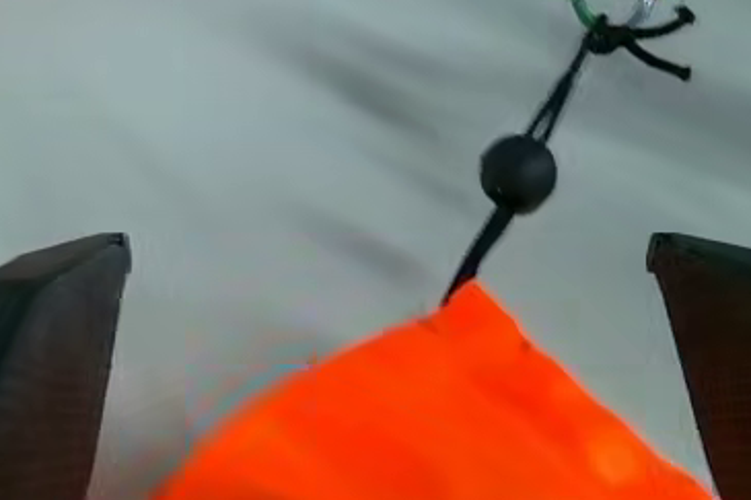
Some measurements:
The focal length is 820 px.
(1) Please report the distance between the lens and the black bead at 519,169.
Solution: 0.173 meters
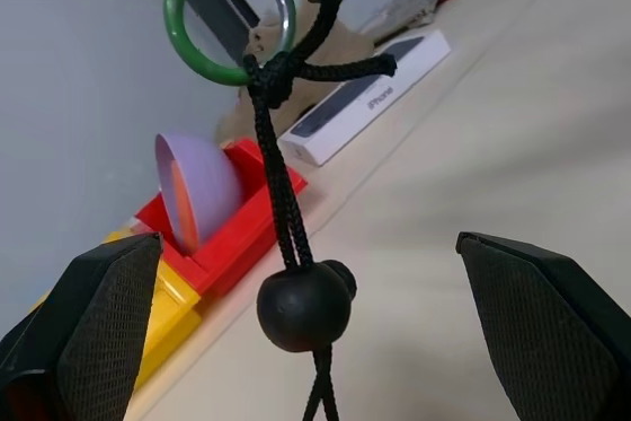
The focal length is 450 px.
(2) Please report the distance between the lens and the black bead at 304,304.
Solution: 0.091 meters
